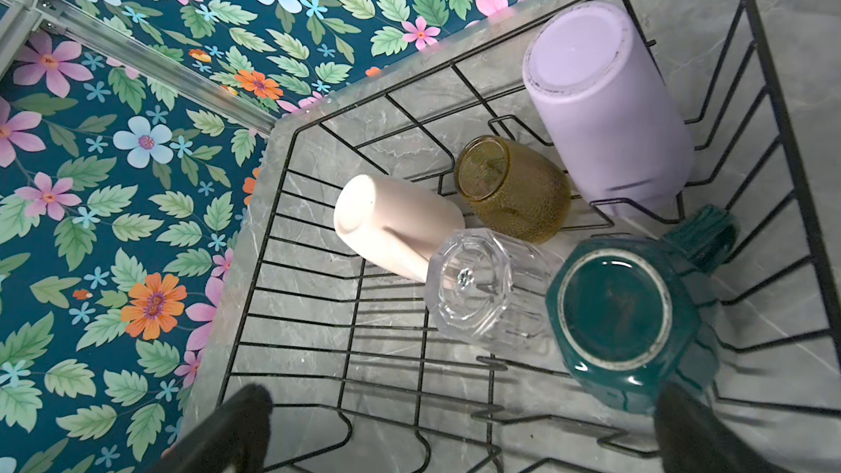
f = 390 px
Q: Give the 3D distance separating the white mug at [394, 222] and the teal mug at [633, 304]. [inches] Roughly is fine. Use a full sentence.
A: The estimated distance from the teal mug at [633, 304] to the white mug at [394, 222] is 8 inches.
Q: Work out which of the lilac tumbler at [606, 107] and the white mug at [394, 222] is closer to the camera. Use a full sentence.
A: Of the lilac tumbler at [606, 107] and the white mug at [394, 222], the shallower in depth is the lilac tumbler.
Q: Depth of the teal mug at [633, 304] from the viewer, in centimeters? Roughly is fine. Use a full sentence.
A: The camera is separated from the teal mug at [633, 304] by 16 centimeters.
